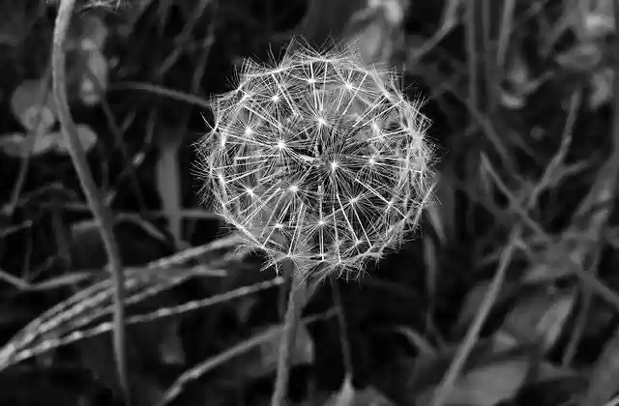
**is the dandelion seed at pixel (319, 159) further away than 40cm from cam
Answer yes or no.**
no

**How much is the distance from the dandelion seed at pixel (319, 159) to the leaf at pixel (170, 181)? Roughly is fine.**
The distance is about 8cm.

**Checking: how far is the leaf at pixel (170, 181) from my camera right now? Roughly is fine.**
It's about 27cm away.

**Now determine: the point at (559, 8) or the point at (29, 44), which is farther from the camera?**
The point at (559, 8).

